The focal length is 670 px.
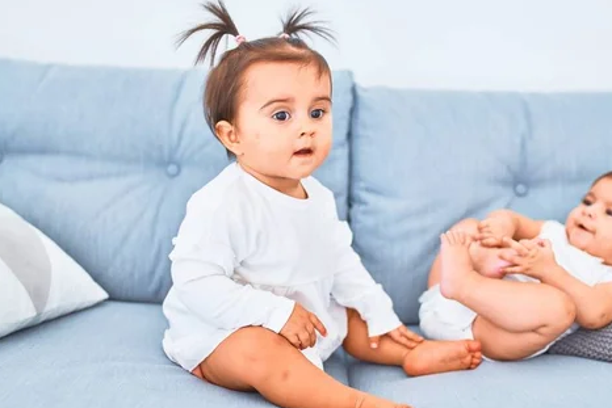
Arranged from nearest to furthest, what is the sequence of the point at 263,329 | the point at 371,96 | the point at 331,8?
the point at 263,329, the point at 371,96, the point at 331,8

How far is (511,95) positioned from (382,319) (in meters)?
0.65

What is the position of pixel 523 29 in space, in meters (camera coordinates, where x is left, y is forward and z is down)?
(-0.61, 1.86, -0.49)

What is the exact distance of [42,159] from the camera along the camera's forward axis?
1.51 m

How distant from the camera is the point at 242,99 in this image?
1139mm

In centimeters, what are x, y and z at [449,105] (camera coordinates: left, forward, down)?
(-33, 153, -23)

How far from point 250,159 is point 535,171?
2.30ft

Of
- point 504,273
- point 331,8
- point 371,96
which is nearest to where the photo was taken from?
point 504,273

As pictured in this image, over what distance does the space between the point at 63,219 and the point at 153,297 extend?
253 mm

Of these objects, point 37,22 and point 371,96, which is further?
point 37,22

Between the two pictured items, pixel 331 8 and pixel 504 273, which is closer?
pixel 504 273

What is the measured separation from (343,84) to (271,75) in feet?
1.45

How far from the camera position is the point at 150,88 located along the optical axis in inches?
60.1

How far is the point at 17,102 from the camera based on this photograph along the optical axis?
151 centimetres

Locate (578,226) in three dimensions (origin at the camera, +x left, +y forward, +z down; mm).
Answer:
(-576, 1383, 47)

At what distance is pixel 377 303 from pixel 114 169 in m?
0.66

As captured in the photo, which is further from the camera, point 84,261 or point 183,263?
point 84,261

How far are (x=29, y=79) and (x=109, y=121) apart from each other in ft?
0.69

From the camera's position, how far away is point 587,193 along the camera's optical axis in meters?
1.44

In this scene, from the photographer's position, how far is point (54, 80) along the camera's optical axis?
5.01 feet

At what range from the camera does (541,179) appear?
151cm

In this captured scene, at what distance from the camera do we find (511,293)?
1219 mm

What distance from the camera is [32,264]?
128 cm
